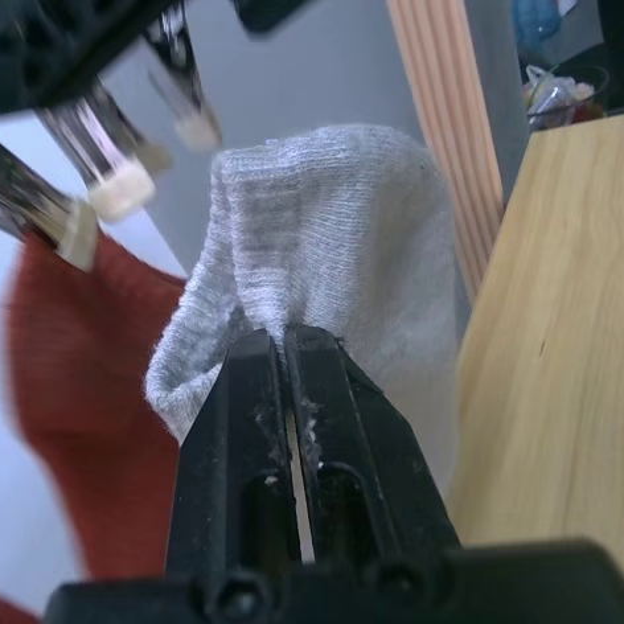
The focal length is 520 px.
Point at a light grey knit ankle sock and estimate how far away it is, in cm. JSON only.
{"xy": [329, 225], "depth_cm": 11.0}
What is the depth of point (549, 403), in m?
0.249
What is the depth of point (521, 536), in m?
0.211
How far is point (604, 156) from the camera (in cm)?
37.1
